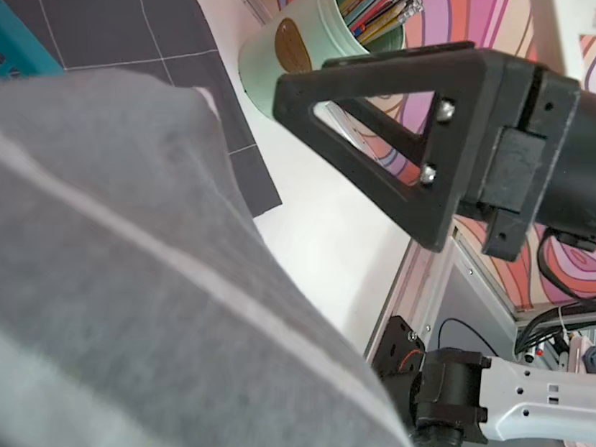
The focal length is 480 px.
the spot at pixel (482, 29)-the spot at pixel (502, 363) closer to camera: spot at pixel (502, 363)
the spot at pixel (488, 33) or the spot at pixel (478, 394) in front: spot at pixel (478, 394)
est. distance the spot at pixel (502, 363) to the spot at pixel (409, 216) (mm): 344
